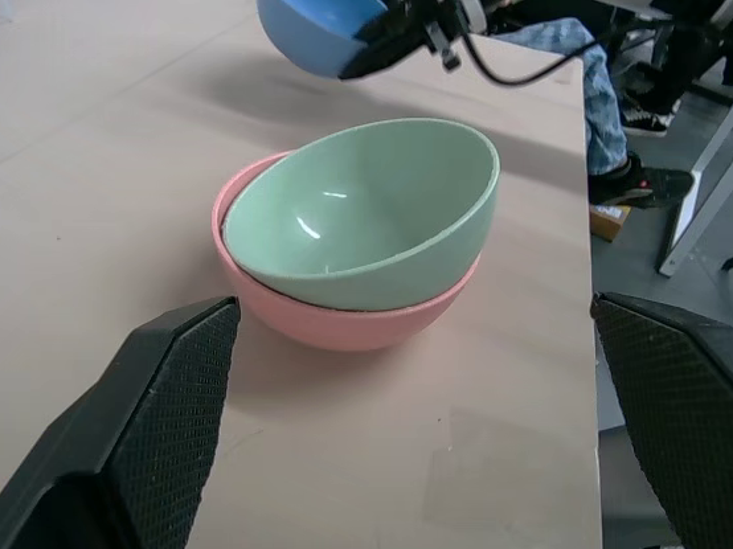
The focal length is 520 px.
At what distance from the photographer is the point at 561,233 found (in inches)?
14.30

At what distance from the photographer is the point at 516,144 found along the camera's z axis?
44.6 cm

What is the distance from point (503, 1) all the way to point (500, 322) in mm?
240

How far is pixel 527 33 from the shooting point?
927 millimetres

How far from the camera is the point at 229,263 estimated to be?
0.22 meters

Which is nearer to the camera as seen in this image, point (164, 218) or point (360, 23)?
point (164, 218)

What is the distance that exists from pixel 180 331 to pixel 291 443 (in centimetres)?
16.4

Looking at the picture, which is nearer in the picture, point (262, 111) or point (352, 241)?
point (352, 241)

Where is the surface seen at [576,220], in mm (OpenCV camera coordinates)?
(152, -39, 377)

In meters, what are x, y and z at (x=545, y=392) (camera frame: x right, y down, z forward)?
(0.091, 0.060, 0.264)

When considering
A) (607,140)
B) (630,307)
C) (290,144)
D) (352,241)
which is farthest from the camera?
(607,140)

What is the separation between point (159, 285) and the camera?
0.28 m

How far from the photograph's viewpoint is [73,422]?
0.06 meters

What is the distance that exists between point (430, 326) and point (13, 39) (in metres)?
0.49

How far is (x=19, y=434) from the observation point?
215 mm

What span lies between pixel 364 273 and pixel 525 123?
35.2 centimetres

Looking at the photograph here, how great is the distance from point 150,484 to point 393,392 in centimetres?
19.6

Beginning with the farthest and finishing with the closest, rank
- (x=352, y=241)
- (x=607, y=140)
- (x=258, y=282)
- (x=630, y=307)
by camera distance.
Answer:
(x=607, y=140) → (x=352, y=241) → (x=258, y=282) → (x=630, y=307)

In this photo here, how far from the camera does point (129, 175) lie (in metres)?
0.35

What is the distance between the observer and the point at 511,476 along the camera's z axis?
230mm

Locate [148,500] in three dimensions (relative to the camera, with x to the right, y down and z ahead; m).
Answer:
(-0.026, 0.028, 0.064)

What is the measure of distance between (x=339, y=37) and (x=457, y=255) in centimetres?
23.3

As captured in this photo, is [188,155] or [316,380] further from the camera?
[188,155]
